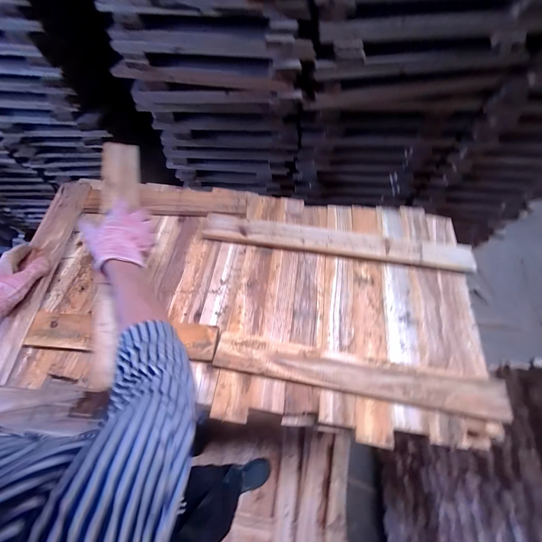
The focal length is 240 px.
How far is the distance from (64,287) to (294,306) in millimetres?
496

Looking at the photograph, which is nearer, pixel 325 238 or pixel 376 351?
pixel 376 351

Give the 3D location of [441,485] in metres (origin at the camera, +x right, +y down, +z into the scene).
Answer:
(0.736, 0.927, 1.028)

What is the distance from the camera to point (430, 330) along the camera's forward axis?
481 mm

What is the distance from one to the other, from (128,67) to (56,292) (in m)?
0.619

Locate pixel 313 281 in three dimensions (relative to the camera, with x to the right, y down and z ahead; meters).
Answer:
(0.094, 0.023, 0.520)

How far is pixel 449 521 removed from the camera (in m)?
0.968

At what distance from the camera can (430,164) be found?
2.846 ft

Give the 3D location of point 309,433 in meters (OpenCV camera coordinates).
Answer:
(0.163, 0.683, 0.999)

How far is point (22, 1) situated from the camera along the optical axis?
79.6cm

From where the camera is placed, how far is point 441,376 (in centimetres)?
42.4

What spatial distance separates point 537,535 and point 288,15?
1.575 metres

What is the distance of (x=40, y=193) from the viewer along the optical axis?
59.74 inches

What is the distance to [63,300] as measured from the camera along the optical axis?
50.1cm

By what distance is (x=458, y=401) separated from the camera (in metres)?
0.408

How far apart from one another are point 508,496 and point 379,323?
87.4 centimetres

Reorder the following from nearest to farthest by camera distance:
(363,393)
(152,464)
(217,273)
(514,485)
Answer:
(152,464) < (363,393) < (217,273) < (514,485)

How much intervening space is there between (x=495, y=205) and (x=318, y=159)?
828mm

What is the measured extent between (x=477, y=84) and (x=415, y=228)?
439 millimetres

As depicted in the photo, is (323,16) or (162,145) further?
(162,145)

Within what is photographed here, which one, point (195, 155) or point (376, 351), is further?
point (195, 155)

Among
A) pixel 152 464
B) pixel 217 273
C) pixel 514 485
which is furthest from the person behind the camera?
pixel 514 485

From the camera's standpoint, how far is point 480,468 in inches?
34.70
